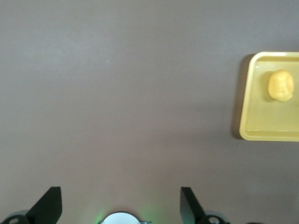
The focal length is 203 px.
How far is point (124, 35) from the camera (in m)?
0.58
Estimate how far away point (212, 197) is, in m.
0.69
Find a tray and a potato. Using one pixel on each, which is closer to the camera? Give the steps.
Tray: at (246, 134), depth ≈ 62.3 cm
Potato: at (281, 85), depth ≈ 55.3 cm
Depths: 55.3 < 62.3
Answer: potato
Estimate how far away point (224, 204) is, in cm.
69.7
